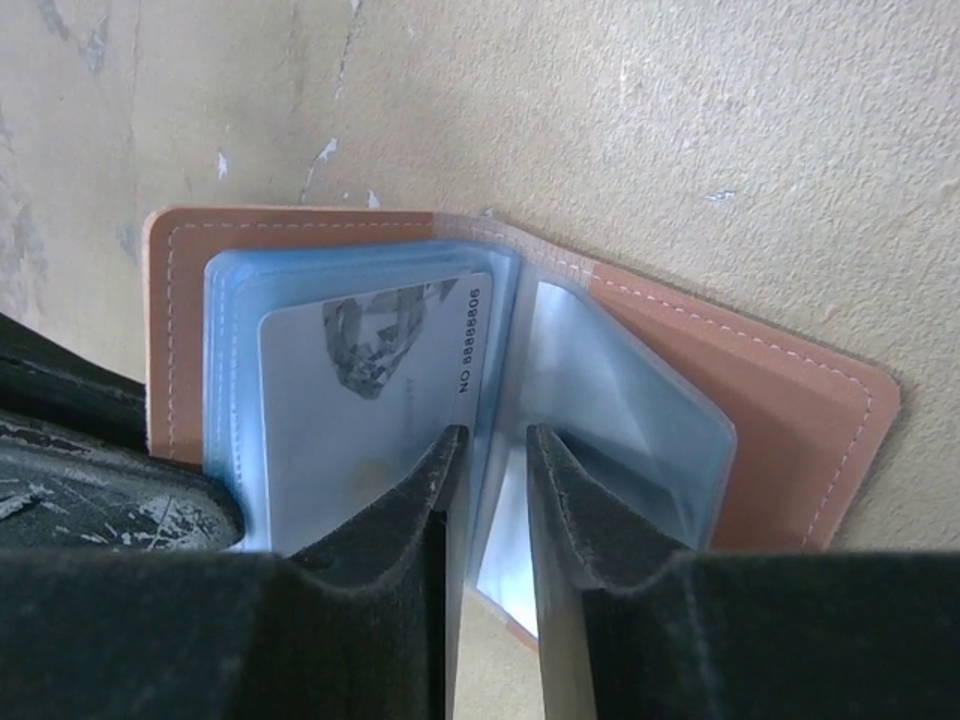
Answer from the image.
Q1. Say how far the tool tip is from the whitish credit card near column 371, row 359. Measure in cm. A rough figure will do.
A1. 4 centimeters

